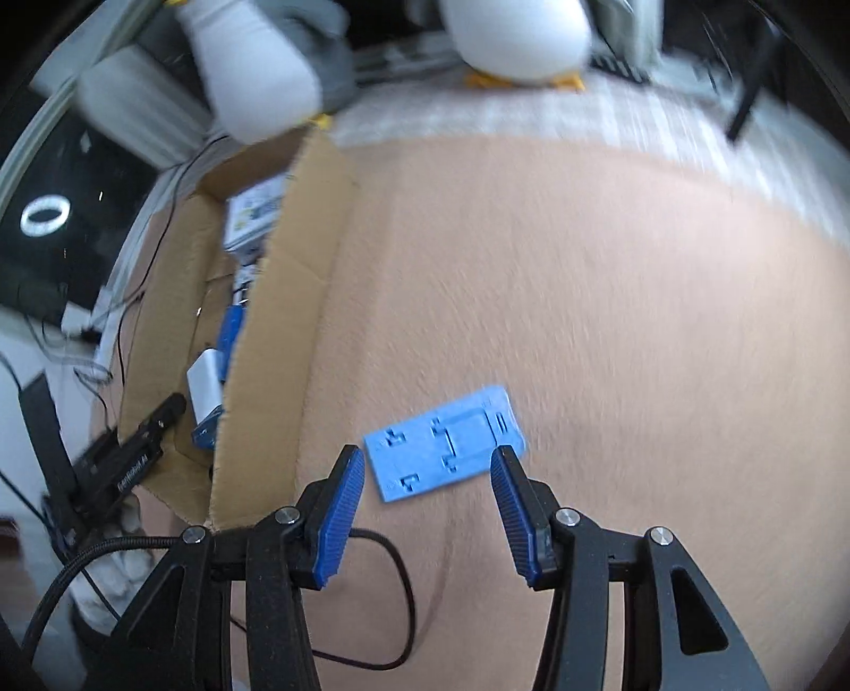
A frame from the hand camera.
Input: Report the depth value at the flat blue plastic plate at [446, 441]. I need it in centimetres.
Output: That's 15.7 centimetres.
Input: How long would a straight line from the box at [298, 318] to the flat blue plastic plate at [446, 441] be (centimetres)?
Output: Close to 10.5 centimetres.
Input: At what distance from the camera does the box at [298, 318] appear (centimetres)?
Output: Somewhere near 17.4 centimetres.
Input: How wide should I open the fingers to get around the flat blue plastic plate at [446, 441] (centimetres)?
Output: Best guess: 3.8 centimetres.
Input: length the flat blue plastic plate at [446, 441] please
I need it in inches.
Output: It's 3.1 inches long.
